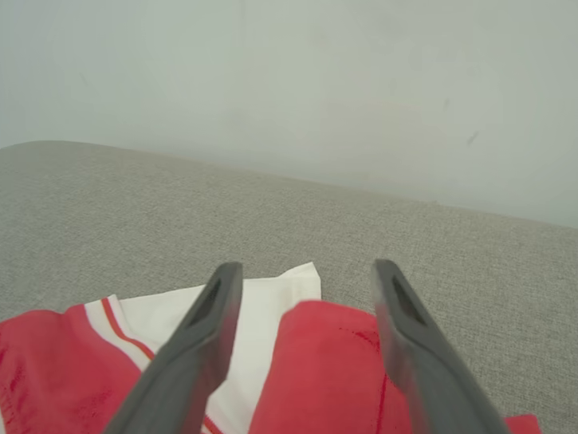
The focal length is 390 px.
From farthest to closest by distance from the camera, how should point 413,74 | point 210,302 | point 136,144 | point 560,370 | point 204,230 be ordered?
point 136,144 > point 413,74 > point 204,230 > point 560,370 > point 210,302

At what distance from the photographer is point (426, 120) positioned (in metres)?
0.431

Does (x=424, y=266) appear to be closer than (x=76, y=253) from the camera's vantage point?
Yes

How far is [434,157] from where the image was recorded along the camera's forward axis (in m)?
0.448

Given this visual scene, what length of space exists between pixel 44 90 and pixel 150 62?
26.6 centimetres

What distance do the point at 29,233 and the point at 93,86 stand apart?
38.7cm

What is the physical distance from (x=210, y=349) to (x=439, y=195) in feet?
1.438

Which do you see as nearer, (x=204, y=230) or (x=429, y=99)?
(x=204, y=230)

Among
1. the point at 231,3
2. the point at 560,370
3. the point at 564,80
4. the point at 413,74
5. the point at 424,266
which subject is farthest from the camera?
the point at 231,3

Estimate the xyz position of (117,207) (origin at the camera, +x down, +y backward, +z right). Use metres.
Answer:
(-0.007, -0.351, -0.148)

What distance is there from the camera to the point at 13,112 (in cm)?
79.4

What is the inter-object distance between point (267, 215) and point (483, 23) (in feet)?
0.893

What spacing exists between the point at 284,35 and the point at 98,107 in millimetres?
366

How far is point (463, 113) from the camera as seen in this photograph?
1.345 feet

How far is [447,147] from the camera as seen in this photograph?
43.6cm

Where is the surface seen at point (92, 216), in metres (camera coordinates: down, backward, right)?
(0.000, -0.344, -0.167)

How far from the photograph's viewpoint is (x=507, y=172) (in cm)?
41.7

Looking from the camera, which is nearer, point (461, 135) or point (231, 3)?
point (461, 135)

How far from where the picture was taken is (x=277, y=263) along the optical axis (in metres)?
0.251

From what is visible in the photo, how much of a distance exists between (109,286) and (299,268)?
0.126m

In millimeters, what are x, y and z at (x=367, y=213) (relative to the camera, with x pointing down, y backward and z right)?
(-3, -294, 60)

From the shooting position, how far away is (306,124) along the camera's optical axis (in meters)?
0.504

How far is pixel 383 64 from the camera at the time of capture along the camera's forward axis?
424 millimetres
